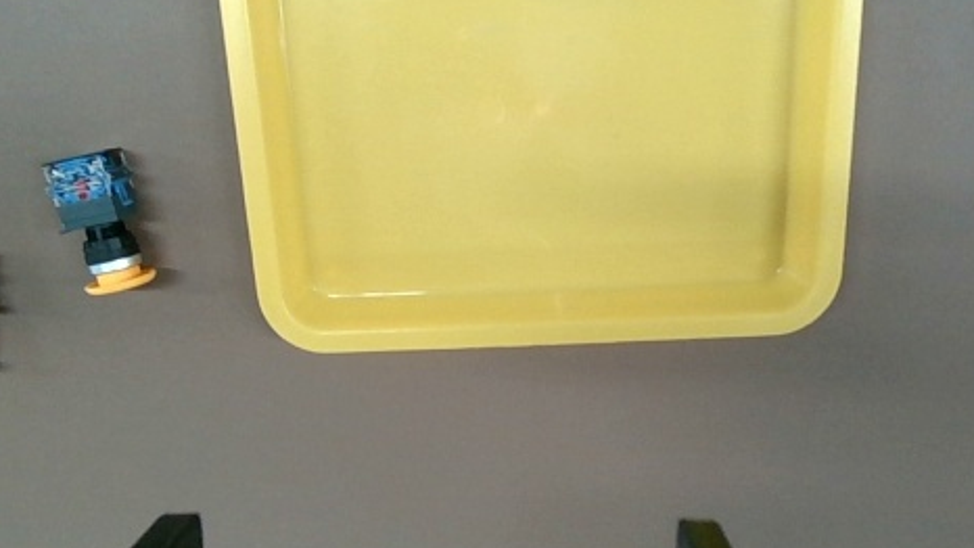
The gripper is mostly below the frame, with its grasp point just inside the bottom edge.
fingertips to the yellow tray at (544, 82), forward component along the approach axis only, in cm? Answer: About 30.6 centimetres.
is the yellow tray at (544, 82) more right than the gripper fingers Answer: Yes.
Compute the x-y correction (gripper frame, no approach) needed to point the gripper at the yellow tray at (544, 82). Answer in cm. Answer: Right: 3.8 centimetres, then up: 11.6 centimetres.
